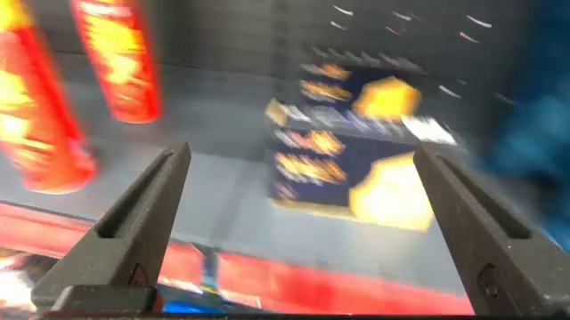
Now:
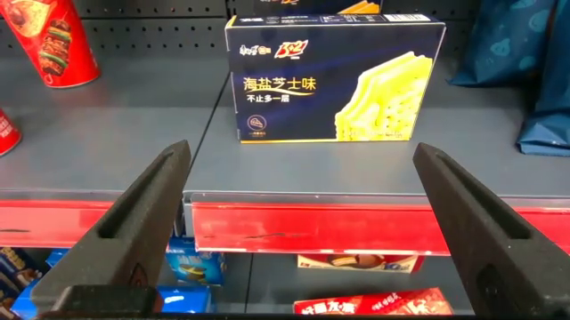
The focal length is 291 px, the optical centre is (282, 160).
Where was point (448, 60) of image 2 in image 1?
[475, 140]
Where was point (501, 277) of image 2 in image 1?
on the gripper
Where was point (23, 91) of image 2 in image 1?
[101, 121]
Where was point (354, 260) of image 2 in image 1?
hidden
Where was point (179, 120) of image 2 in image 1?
[223, 171]
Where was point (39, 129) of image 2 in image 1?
[111, 162]
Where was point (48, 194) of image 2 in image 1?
hidden
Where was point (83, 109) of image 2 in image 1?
[146, 148]
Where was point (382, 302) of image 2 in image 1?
out of view
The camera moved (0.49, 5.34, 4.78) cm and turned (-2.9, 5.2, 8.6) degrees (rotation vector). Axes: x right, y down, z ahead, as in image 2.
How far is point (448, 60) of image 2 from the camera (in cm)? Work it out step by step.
Same point in image 1: (475, 140)
Lens distortion: small
Corrected for the turn = (475, 140) rotated by (2.9, -5.2, -8.6) degrees = (434, 101)
Parallax in y = 101 - 60 = 41 px
Pixels from centre = 101 - 160 = -59 px
Depth = (focal length · move down - pixels from centre · move ahead) / parallax = (291 · 5.34 - (-59) · 4.78) / 41 = (1553.94 - (-282.02)) / 41 = 1835.96 / 41 = 44.8 cm
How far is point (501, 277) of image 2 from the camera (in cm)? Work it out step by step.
Same point in image 1: it moves with the camera, so can't triangulate
Depth by eye ≈ 7.2 cm
